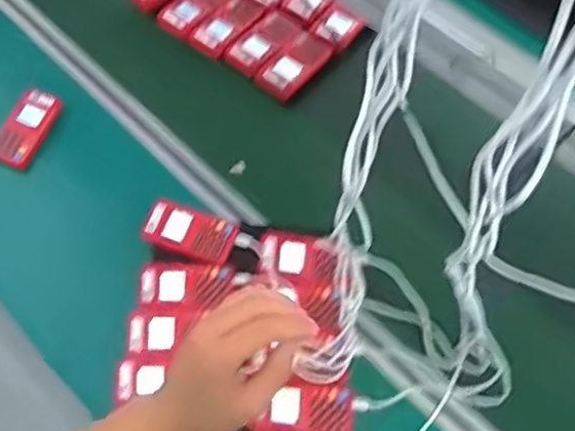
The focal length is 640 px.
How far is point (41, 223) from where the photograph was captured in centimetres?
106.8

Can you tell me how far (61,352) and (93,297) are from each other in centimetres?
13.3

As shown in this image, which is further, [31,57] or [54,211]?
[54,211]

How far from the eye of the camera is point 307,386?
781mm

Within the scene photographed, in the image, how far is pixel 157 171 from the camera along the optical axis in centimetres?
114.0

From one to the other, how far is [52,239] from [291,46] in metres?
0.52

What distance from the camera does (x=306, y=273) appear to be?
859 millimetres

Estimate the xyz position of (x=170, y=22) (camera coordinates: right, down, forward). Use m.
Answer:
(-0.188, -0.310, 1.025)

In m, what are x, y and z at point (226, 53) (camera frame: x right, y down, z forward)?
(-0.099, -0.255, 1.023)

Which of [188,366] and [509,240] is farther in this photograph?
[509,240]

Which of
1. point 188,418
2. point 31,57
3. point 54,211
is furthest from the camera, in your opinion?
point 54,211

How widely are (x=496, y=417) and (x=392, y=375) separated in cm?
12.5

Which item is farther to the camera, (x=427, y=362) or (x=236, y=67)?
(x=236, y=67)

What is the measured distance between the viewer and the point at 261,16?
41.60 inches

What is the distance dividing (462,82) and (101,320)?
91.4 cm

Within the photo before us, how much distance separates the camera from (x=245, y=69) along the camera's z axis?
3.325 ft

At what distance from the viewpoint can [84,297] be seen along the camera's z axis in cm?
117.3

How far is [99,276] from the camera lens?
1168 mm

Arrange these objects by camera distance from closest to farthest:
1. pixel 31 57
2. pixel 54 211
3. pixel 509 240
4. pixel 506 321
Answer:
pixel 509 240
pixel 506 321
pixel 31 57
pixel 54 211

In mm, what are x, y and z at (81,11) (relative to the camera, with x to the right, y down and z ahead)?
(-755, -749, 2296)

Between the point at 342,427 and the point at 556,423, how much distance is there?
0.782ft

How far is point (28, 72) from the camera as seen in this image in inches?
38.01

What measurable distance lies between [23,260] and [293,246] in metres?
0.52
